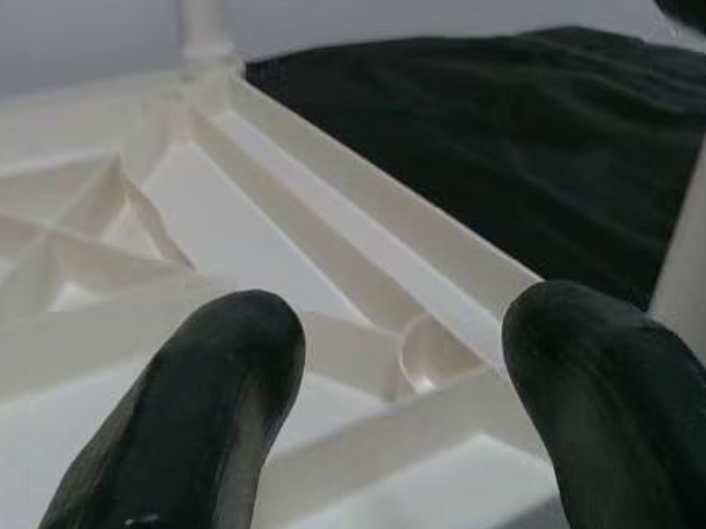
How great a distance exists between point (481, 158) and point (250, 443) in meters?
0.41

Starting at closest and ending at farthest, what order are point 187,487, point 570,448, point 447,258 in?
point 187,487, point 570,448, point 447,258

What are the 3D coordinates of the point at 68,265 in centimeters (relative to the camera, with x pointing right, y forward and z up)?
(-13.4, 30.9, 0.0)

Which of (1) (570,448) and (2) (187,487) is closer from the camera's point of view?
(2) (187,487)

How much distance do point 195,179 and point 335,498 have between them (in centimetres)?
29.1

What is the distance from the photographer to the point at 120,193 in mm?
384

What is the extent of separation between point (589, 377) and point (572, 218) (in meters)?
0.32

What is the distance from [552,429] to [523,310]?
1.9cm

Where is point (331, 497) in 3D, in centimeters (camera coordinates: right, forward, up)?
(-0.6, 17.7, -6.3)

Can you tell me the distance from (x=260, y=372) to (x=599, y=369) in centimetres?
4.0

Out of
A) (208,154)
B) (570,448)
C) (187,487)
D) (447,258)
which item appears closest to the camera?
(187,487)

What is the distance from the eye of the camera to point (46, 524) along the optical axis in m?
0.06

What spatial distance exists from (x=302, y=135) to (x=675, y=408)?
1.266ft

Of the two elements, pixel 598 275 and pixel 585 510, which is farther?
pixel 598 275

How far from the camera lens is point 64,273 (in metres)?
0.31

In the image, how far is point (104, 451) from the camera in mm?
62

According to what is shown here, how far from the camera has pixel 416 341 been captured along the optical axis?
0.23 meters

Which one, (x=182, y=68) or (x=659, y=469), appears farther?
(x=182, y=68)

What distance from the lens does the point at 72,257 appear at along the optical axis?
30.8 cm

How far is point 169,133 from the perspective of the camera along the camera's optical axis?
0.50 metres

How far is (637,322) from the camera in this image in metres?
0.08

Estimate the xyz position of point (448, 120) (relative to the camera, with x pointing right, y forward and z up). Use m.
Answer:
(0.076, 0.530, 0.115)

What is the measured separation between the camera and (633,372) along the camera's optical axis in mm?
69
